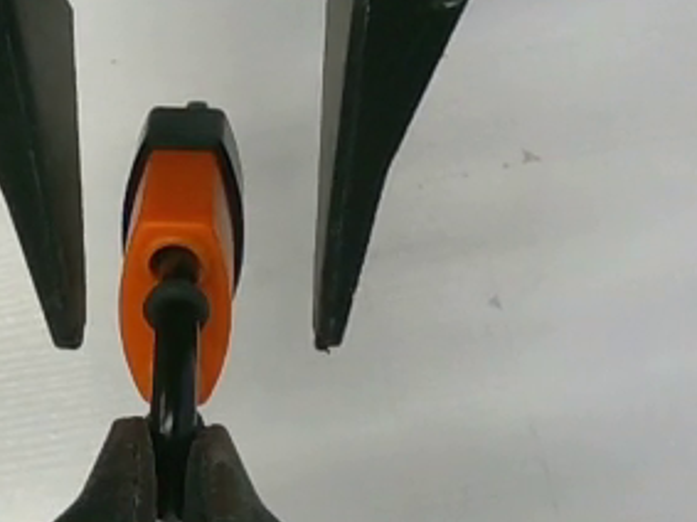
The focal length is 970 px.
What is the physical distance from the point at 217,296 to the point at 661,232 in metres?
0.266

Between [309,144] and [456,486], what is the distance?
14.0 cm

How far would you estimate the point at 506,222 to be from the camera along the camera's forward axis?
38.2 centimetres

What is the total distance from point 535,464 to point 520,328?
0.050 m

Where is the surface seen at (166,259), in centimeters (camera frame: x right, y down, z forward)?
(-3.1, 0.0, 16.0)

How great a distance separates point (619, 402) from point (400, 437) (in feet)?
0.266

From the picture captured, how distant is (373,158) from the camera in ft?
0.542

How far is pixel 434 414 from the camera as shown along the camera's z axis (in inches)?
13.93

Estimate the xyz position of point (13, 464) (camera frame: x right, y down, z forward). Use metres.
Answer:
(-0.118, 0.072, 0.323)

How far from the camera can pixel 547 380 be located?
365 mm

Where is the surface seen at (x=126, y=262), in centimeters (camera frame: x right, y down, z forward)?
(-3.8, 0.0, 16.0)

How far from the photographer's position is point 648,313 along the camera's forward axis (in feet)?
1.245

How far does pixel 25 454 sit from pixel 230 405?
0.246ft

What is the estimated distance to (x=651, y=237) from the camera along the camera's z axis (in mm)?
390

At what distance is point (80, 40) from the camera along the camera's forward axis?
0.379 m

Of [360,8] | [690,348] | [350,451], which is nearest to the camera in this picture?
[360,8]

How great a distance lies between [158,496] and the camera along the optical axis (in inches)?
4.19

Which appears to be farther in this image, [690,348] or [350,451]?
[690,348]

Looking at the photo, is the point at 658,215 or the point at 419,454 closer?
the point at 419,454

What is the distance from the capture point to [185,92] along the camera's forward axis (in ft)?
1.244

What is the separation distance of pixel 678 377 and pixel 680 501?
4.5 cm

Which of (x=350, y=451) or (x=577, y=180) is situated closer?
(x=350, y=451)

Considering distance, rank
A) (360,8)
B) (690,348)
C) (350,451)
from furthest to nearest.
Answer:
(690,348) → (350,451) → (360,8)
